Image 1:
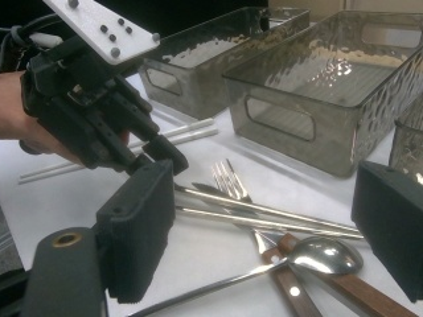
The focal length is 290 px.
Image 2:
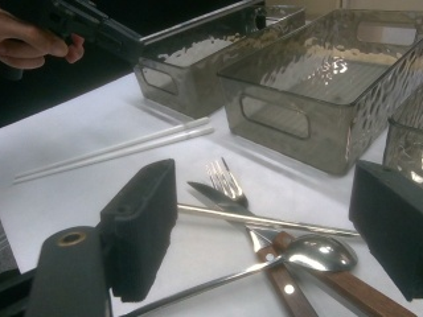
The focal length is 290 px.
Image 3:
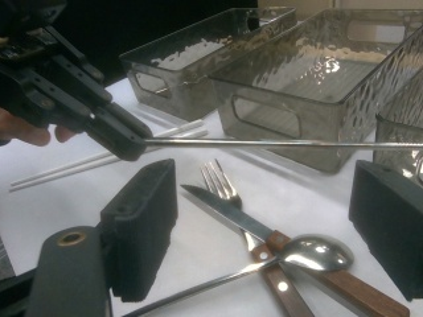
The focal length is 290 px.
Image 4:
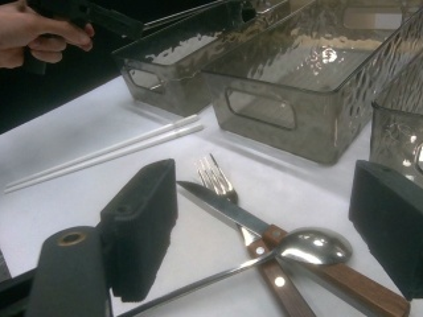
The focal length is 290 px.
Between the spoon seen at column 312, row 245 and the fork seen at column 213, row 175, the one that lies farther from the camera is the fork.
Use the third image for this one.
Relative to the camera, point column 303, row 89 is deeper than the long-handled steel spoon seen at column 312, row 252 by 207 millimeters.
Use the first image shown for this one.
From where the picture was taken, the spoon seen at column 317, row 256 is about 190 millimeters away.
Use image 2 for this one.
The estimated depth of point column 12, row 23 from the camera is 268 millimeters.
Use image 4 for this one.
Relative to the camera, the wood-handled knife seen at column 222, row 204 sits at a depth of 243 millimeters.
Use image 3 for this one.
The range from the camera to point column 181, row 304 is 201 millimeters.
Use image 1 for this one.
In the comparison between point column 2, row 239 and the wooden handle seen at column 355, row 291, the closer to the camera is the wooden handle seen at column 355, row 291.
